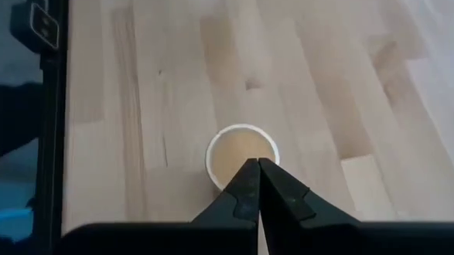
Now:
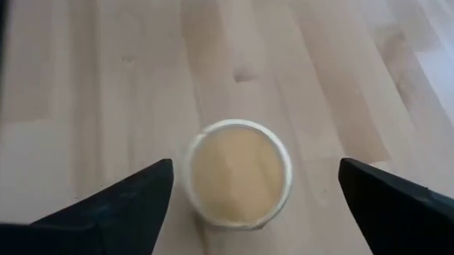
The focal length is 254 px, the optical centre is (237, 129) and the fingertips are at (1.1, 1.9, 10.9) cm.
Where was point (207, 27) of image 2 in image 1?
[222, 42]
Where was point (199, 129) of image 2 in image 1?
[216, 130]
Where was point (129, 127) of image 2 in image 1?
[162, 128]
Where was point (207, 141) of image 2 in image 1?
[221, 140]
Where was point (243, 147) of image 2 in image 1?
[246, 146]
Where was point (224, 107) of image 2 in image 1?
[235, 111]
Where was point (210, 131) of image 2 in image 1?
[223, 133]
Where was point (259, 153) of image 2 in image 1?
[257, 150]
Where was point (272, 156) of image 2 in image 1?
[267, 152]
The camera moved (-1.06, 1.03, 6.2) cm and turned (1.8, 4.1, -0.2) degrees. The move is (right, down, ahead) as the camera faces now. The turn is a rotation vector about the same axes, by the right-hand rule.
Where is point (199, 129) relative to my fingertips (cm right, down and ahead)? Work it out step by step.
Same point in image 1: (216, 130)
Lens distortion: small
Without the rotation = (216, 130) rotated by (-1.8, -4.1, 0.2) degrees = (198, 138)
Disparity in y = 138 - 129 = 9 px, too small to triangulate
Depth: about 26.0 cm
Right of the camera = (x - centre x) * depth / focal length = (199 - 237) * 26.0 / 254 = -3.9 cm
Down from the camera = (y - centre y) * depth / focal length = (129 - 129) * 26.0 / 254 = 0.0 cm
From the fingertips = (right, down, depth) - fingertips = (-3.9, 0.0, 26.0) - (1.1, 1.9, 10.9) = (-5.0, -1.9, 15.1) cm
Would closing now pinch that exact spot? no
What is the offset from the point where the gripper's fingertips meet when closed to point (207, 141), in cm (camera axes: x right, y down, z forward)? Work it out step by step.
Same point in image 1: (221, 140)
Lens distortion: small
Without the rotation = (221, 140) rotated by (-1.8, -4.1, 0.2) degrees = (203, 148)
Disparity in y = 148 - 141 = 7 px, too small to triangulate
Depth: about 14.4 cm
Right of the camera = (x - centre x) * depth / focal length = (207 - 237) * 14.4 / 254 = -1.7 cm
Down from the camera = (y - centre y) * depth / focal length = (141 - 129) * 14.4 / 254 = 0.7 cm
From the fingertips = (right, down, depth) - fingertips = (-1.7, 0.7, 14.4) - (1.1, 1.9, 10.9) = (-2.8, -1.2, 3.5) cm
Would closing now pinch that exact spot? no
